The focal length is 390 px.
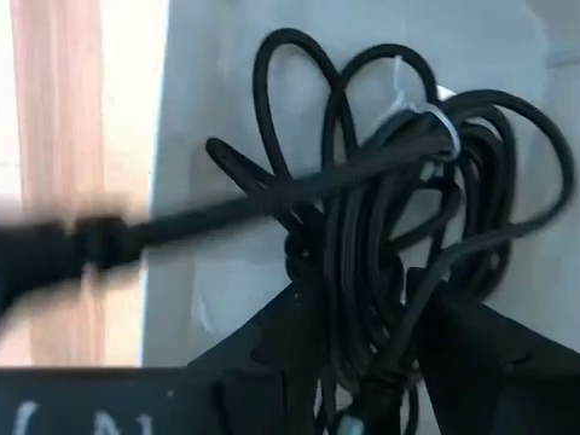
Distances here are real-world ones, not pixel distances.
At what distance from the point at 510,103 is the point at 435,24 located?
4.2 cm

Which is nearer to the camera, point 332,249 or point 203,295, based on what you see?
point 332,249

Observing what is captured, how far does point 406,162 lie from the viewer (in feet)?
0.360

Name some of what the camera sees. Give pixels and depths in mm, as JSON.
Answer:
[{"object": "black coil", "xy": [373, 326], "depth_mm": 104}]

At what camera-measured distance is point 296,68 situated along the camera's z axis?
13.9cm

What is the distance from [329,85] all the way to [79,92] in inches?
3.31

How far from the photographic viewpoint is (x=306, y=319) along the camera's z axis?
0.078 metres

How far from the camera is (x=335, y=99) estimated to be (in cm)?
13.1

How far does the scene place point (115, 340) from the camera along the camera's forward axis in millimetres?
157

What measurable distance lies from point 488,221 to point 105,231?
116 mm

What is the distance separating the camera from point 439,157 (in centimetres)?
11.5

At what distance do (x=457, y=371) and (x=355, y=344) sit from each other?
0.116ft

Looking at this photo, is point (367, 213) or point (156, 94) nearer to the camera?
point (367, 213)

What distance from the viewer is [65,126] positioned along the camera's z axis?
0.138 metres

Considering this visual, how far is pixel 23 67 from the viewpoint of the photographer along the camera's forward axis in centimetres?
13.2

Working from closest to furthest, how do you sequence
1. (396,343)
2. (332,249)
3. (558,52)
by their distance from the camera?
1. (396,343)
2. (332,249)
3. (558,52)

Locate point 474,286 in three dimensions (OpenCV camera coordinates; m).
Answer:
(0.062, 0.024, 0.127)

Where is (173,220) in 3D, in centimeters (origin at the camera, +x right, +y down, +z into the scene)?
(-3.1, 0.1, 10.8)
